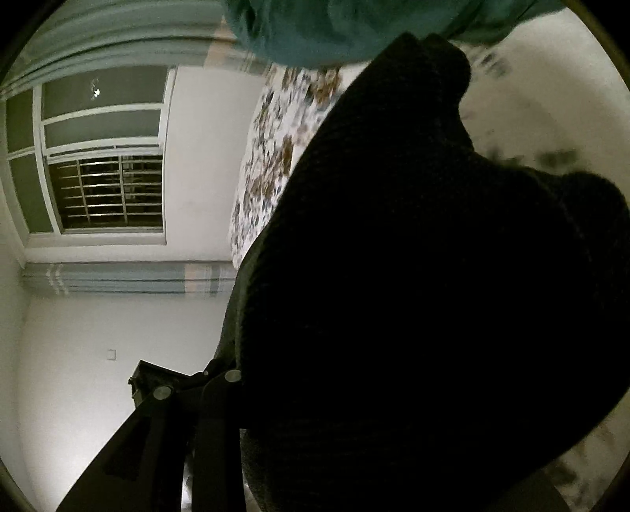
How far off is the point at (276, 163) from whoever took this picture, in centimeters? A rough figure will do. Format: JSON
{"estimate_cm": 56}
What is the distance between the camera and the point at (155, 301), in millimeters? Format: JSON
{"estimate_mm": 1850}
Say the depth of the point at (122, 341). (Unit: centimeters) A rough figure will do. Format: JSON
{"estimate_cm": 147}
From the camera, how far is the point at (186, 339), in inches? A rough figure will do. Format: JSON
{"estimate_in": 70}
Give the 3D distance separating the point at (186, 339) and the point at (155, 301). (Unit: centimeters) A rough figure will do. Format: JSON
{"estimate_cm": 47}
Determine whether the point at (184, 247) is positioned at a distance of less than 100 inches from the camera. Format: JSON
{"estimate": true}
